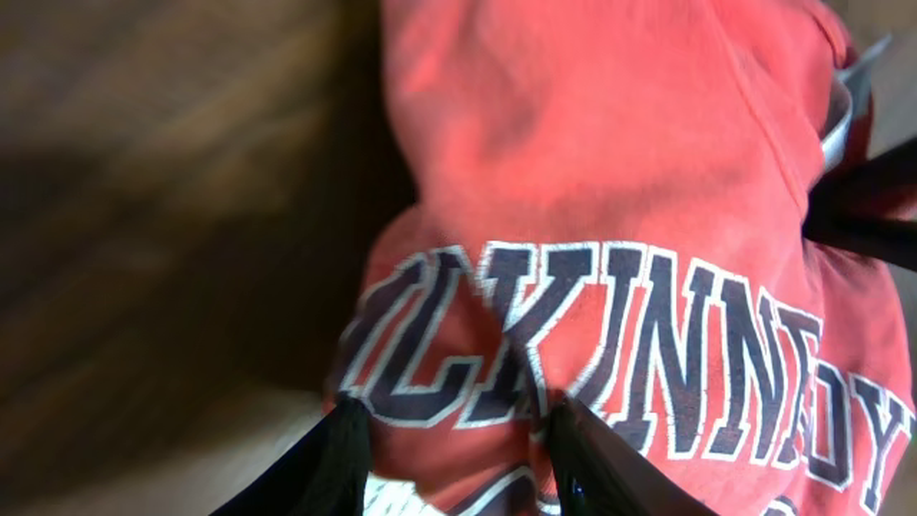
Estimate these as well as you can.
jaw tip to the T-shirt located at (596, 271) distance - 4 cm
